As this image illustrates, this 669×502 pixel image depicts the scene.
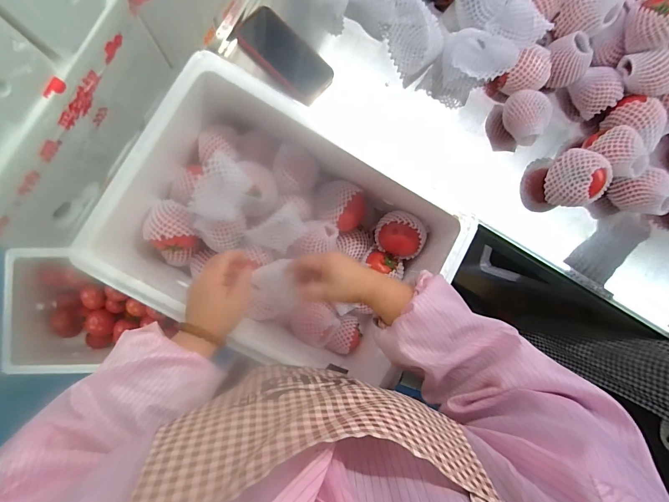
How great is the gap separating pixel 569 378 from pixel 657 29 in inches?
22.66

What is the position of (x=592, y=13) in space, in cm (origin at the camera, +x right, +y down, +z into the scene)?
(41.0, -37.8, 53.3)

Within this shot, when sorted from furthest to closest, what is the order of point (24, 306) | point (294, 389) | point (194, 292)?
point (24, 306), point (194, 292), point (294, 389)

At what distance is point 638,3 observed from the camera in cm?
53.8

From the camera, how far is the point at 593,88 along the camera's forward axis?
58.1 cm

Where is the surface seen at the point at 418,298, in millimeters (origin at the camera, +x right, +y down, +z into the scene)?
(99, 56, 394)

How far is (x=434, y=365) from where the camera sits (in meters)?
0.371

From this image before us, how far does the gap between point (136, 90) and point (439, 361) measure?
32.44 inches

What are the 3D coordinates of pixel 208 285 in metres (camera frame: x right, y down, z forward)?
(-0.162, 0.044, 0.430)

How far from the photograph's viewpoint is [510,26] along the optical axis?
0.552 metres

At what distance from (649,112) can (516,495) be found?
0.667m

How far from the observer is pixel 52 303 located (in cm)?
107.2

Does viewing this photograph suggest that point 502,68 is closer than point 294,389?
No

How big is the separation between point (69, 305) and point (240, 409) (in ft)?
3.753

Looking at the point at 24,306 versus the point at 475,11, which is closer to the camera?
the point at 475,11

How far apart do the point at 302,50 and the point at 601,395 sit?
68.8 cm

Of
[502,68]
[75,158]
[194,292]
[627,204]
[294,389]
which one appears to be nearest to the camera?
[294,389]

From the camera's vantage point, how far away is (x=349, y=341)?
0.670 meters

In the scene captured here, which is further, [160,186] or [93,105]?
[93,105]

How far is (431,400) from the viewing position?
41.5cm

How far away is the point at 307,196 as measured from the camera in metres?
0.620

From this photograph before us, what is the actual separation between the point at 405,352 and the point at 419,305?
0.056 m

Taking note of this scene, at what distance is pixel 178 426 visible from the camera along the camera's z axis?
262mm
